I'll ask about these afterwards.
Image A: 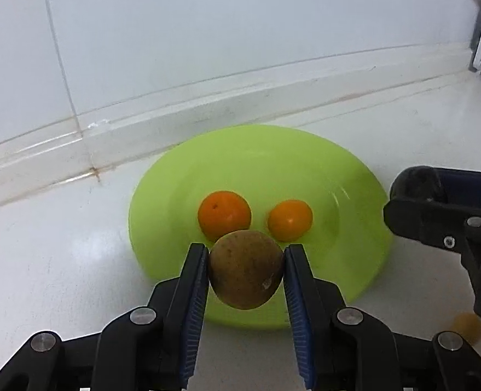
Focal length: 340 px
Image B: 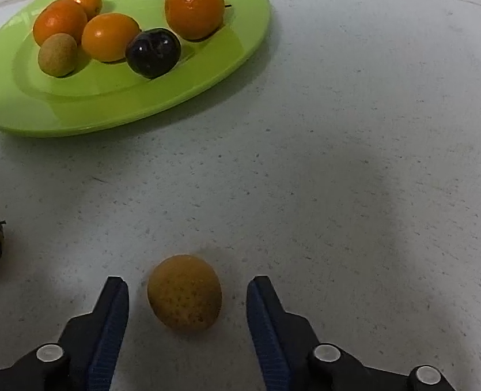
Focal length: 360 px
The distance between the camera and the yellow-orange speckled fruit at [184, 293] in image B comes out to eleven centimetres.
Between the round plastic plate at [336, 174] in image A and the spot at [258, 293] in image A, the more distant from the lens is the round plastic plate at [336, 174] in image A.
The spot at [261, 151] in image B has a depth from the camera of seventeen centimetres.
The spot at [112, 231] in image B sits fifteen centimetres from the camera.
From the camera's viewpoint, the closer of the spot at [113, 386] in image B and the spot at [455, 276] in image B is the spot at [113, 386] in image B.
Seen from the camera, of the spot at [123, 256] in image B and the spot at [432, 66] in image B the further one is the spot at [432, 66] in image B.
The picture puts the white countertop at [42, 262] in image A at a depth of twenty-five centimetres.
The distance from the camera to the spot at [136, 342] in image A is seven centimetres.
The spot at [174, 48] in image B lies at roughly eighteen centimetres from the camera.
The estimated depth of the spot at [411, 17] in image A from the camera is forty-two centimetres.
